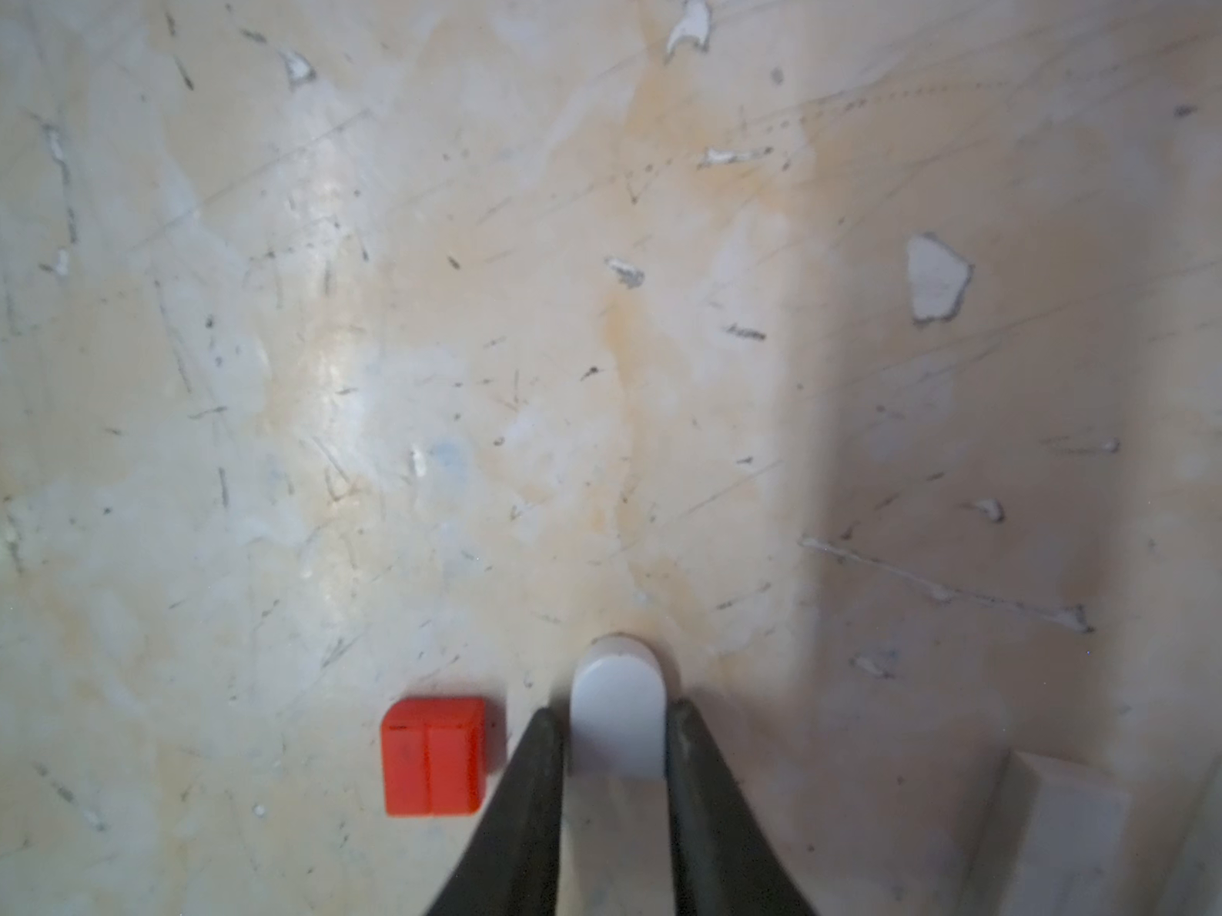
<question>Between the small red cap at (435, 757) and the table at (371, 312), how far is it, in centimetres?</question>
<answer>Best guess: 7.2 centimetres.</answer>
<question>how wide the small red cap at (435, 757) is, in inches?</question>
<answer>Close to 0.7 inches.</answer>
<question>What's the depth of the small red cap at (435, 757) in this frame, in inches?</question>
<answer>The depth is 3.6 inches.</answer>
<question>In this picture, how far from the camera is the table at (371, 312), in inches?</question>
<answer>Roughly 3.4 inches from the viewpoint.</answer>
